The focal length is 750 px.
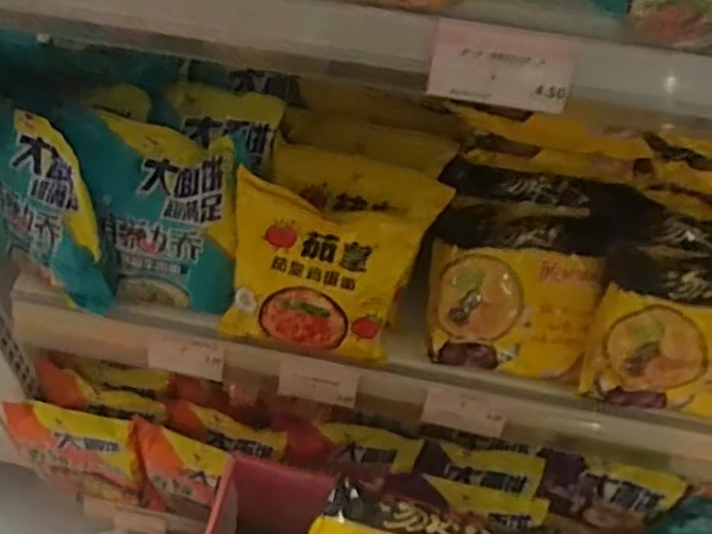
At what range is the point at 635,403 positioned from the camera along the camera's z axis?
617mm

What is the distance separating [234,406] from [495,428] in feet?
1.05

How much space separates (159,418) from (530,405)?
430 mm

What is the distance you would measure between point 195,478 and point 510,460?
0.34m

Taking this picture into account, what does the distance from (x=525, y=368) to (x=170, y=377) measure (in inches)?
16.33

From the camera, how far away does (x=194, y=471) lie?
2.654 ft

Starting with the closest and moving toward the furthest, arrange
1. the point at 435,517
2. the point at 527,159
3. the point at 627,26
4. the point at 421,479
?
the point at 627,26 < the point at 435,517 < the point at 527,159 < the point at 421,479

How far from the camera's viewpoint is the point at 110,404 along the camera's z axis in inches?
33.16

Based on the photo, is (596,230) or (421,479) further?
(421,479)

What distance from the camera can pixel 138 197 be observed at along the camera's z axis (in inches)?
23.05

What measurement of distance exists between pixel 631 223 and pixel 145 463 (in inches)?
22.67

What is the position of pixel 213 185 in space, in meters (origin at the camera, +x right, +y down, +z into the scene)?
(-0.112, -0.064, 0.580)

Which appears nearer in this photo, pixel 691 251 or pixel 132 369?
pixel 691 251

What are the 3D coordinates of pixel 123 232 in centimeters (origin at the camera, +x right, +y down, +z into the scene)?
(-19.1, -2.9, 60.7)

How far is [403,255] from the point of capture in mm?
585

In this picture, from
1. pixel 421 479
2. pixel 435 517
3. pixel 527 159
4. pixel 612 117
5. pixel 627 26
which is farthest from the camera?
pixel 421 479

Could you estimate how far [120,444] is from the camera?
2.643 ft

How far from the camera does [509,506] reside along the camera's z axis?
2.612 ft

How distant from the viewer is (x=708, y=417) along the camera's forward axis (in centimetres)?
63.8

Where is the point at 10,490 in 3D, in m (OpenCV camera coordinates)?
(-0.519, 0.336, 1.094)

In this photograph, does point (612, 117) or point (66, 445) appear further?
point (66, 445)

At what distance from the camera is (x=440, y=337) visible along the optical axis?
629 millimetres

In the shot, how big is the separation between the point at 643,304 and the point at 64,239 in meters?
0.46
